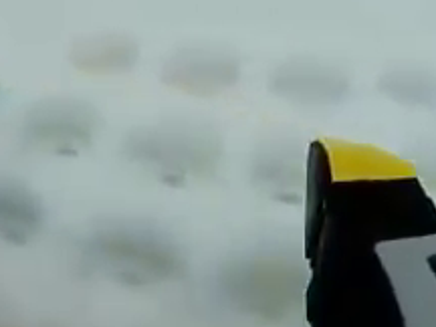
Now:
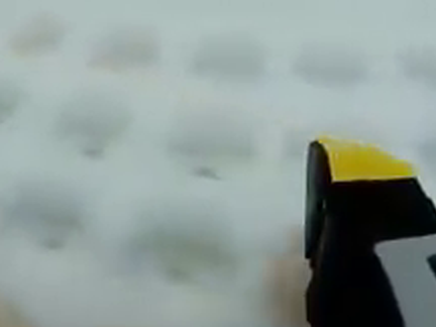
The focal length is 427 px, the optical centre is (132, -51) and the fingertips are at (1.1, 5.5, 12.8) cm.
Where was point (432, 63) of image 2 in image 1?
out of view
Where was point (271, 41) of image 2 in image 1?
[330, 55]
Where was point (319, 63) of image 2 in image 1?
[384, 79]
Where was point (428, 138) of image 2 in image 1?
out of view
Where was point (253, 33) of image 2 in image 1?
[310, 46]
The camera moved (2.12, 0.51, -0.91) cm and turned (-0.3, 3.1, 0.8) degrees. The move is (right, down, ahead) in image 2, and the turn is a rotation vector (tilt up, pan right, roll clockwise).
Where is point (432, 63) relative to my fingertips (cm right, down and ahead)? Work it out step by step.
Same point in image 1: out of view, so can't triangulate
Estimated depth ≈ 19.9 cm
Right of the camera ≈ 17.7 cm
Down from the camera ≈ 6.7 cm
From the fingertips = (right, down, depth) − fingertips = (17.7, 6.7, 19.9) − (1.1, 5.5, 12.8) = (16.6, 1.2, 7.1) cm
Between the fingers? no
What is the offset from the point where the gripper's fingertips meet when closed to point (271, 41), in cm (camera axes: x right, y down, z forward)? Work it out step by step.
Same point in image 1: (330, 55)
Lens distortion: too large to triangulate
Estimated depth ≈ 21.9 cm
Right of the camera ≈ 7.5 cm
Down from the camera ≈ 5.0 cm
From the fingertips = (right, down, depth) − fingertips = (7.5, 5.0, 21.9) − (1.1, 5.5, 12.8) = (6.4, -0.5, 9.1) cm
Between the fingers? no
